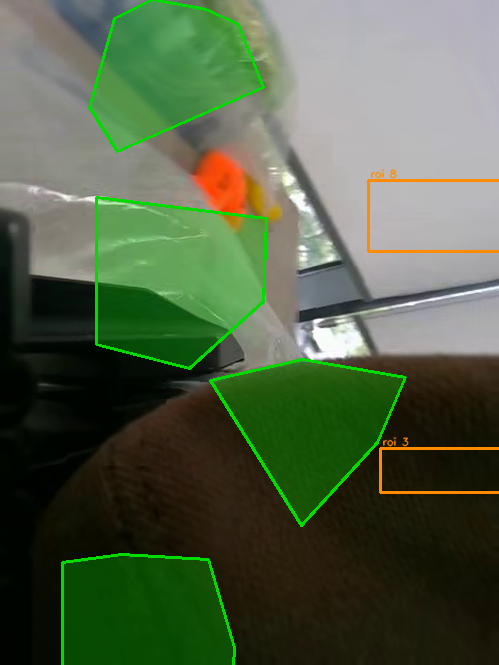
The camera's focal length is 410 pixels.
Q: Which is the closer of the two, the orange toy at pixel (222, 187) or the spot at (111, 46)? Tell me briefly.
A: The spot at (111, 46) is closer to the camera.
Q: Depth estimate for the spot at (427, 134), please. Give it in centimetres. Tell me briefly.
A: The depth is 67.6 centimetres.
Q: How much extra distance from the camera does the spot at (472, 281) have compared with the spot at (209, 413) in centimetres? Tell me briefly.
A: The gap is 87.9 centimetres.
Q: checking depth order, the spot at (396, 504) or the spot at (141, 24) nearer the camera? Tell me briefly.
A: The spot at (396, 504) sits closer.
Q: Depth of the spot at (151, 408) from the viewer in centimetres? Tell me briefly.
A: Depth: 6.2 centimetres.
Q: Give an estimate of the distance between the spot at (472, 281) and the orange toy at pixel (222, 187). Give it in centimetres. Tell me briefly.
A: My estimate is 73.9 centimetres.
